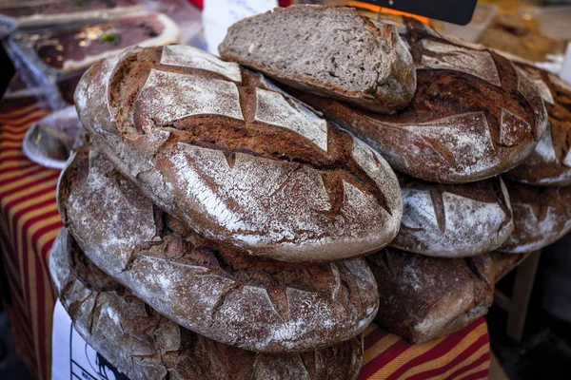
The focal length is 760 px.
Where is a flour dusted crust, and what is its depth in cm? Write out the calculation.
Position in the image: (238, 158)
Endpoints: (81, 81), (395, 235)
Apparent size = √((395 − 81)² + (235 − 81)²) = 350 px
True size ≈ 39.0 cm
Depth = focal length × true size / apparent size = 760 × 39.0 / 350 = 84.7 cm
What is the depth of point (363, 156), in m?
0.90
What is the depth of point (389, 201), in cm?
87.9
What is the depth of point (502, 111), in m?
0.97
